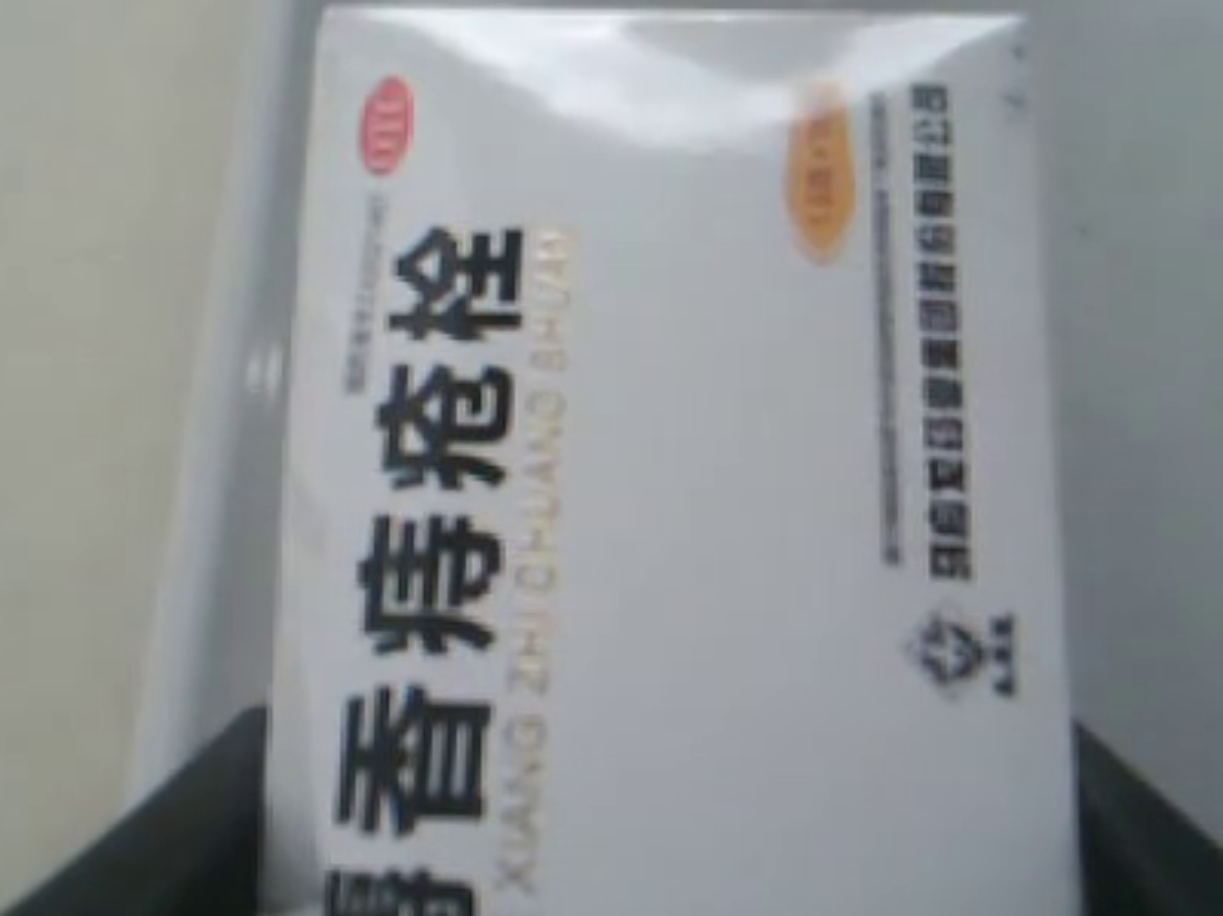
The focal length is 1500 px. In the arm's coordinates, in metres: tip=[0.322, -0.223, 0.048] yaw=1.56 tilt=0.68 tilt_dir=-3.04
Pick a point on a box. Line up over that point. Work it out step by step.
Box: pixel (666, 522)
Spot straight below the gripper: (723, 857)
Gap right in the picture ≈ 0.001 m
Gap up in the picture ≈ 0.017 m
Picture right, in the arm's axes = (cos(yaw), sin(yaw)) = (cos(1.56), sin(1.56)) = (0.011, 1.000)
Picture up, in the arm's axes = (-sin(yaw), cos(yaw)) = (-1.000, 0.011)
Move = gap right × picture right + gap up × picture up = 0.001 × (0.011, 1.000) + 0.017 × (-1.000, 0.011) = (-0.017, 0.001) m
Goal = tip + move = (0.322, -0.223) + (-0.017, 0.001) = (0.305, -0.222) m
Distance to move = √((-0.017)² + 0.001²) = 0.017 m
Lined up to begin with (within 0.02 m)? 0.017 < 0.02, so yes
